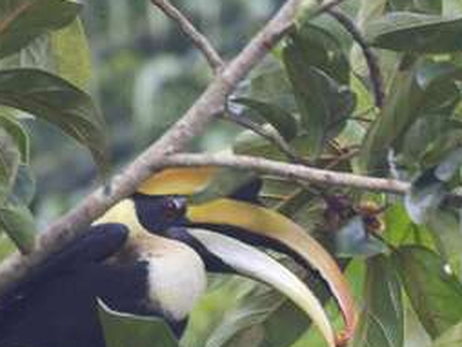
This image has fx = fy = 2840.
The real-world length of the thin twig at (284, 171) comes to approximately one foot.
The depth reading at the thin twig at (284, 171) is eleven feet.
